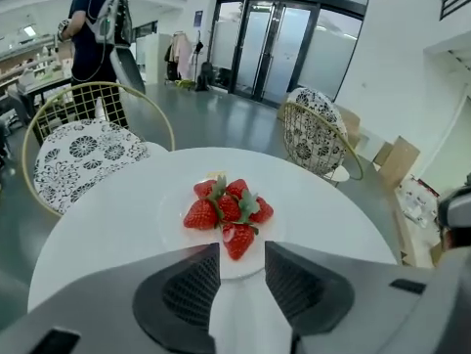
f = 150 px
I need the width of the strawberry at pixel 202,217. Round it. 3 cm.
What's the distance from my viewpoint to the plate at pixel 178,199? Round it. 18 cm.
